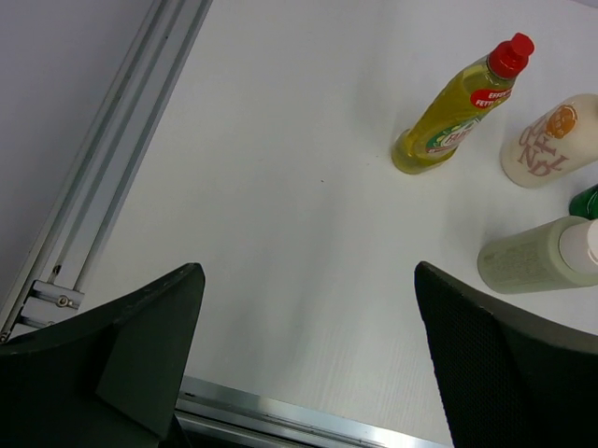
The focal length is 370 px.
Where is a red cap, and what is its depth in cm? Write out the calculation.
Location: (507, 60)
Edge pixels: (499, 43), (523, 67)
Span in the image = sqrt((523 - 499)^2 + (67 - 43)^2) = 34 px
Real span ≈ 2.8 cm
Depth = focal length * real span / span in the image = 370 * 2.8 / 34 = 30.5 cm
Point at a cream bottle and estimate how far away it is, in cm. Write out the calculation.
Location: (559, 144)
Edge pixels: (542, 117), (569, 171)
Span in the image = sqrt((569 - 542)^2 + (171 - 117)^2) = 60 px
Real span ≈ 7.1 cm
Depth = focal length * real span / span in the image = 370 * 7.1 / 60 = 43.8 cm
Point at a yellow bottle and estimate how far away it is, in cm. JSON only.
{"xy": [480, 88], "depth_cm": 32.4}
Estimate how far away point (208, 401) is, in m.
0.384
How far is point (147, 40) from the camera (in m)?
0.507
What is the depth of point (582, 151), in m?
0.393
